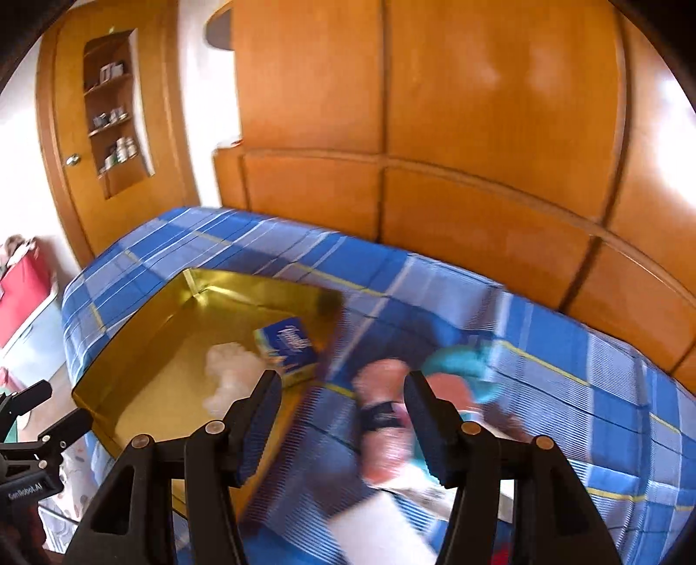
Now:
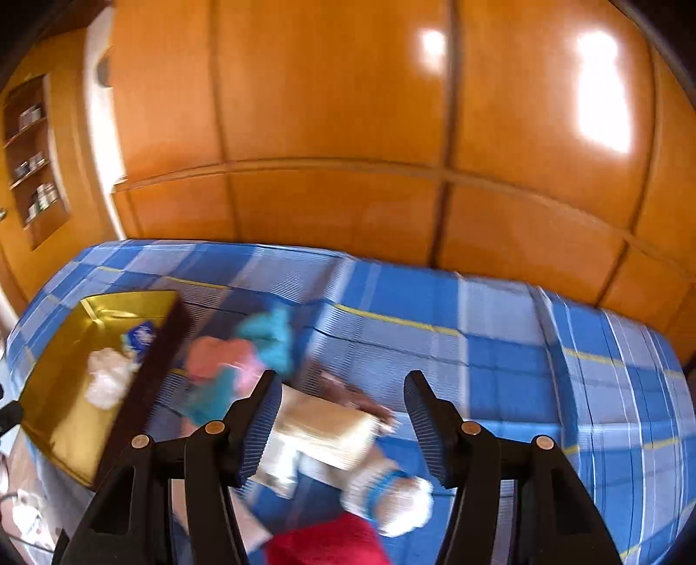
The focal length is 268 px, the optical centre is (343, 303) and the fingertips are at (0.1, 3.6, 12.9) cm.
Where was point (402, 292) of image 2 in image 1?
[549, 336]
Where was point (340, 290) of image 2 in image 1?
[502, 325]
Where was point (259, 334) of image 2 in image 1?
[471, 370]
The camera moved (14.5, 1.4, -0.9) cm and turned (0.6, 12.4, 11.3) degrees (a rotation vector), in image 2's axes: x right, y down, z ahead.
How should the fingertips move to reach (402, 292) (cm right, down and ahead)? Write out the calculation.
Same point in image 1: (549, 336)
Lens distortion: too large to triangulate
Estimated depth ≈ 36.0 cm
Right of the camera ≈ 8.1 cm
Down from the camera ≈ -1.6 cm
Offset = (right, down, depth) - fingertips = (8.1, -1.6, 36.0) - (0.1, 3.6, 12.9) = (8.0, -5.2, 23.1) cm
Between the fingers? no
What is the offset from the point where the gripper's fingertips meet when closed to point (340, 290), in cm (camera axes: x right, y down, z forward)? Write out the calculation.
Same point in image 1: (502, 325)
Lens distortion: too large to triangulate
Estimated depth ≈ 35.9 cm
Right of the camera = (x - centre x) · depth / focal length = (340 - 343) · 35.9 / 268 = -0.4 cm
Down from the camera = (y - centre y) · depth / focal length = (290 - 303) · 35.9 / 268 = -1.7 cm
Offset = (right, down, depth) - fingertips = (-0.4, -1.7, 35.9) - (0.1, 3.6, 12.9) = (-0.5, -5.3, 23.0) cm
Between the fingers? no
